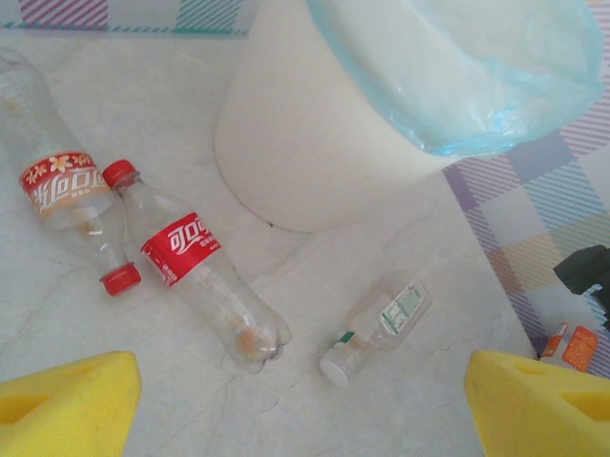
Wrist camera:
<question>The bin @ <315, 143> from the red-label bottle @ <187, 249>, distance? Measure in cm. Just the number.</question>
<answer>15.0</answer>
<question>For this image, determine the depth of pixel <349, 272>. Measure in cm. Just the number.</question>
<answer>49.3</answer>
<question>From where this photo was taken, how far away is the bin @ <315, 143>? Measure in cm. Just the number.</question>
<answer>30.9</answer>
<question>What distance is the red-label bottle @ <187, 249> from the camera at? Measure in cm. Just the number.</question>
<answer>34.2</answer>
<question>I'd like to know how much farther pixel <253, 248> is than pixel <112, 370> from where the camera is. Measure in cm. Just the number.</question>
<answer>35.9</answer>
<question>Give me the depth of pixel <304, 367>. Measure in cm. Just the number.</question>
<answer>41.8</answer>
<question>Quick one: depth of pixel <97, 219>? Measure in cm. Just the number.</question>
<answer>33.0</answer>
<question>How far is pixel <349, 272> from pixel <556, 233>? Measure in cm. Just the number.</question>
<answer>38.1</answer>
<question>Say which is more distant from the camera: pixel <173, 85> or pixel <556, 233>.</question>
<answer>pixel <556, 233></answer>
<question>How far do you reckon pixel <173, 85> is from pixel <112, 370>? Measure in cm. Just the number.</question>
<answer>45.8</answer>
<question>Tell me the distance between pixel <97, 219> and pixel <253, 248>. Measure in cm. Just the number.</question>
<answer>16.9</answer>
